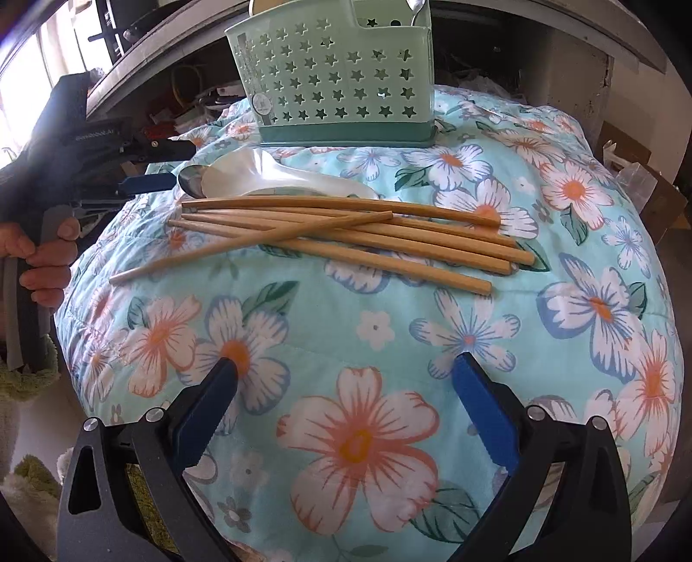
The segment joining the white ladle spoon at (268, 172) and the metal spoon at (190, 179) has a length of 7.8 cm.
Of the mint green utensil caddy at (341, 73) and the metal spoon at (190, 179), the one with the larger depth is the metal spoon.
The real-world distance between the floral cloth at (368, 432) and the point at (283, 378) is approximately 4.3 cm.
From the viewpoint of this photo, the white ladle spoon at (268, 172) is 19.9 cm away.
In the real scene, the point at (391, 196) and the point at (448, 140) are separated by 10.1 cm, point to point.
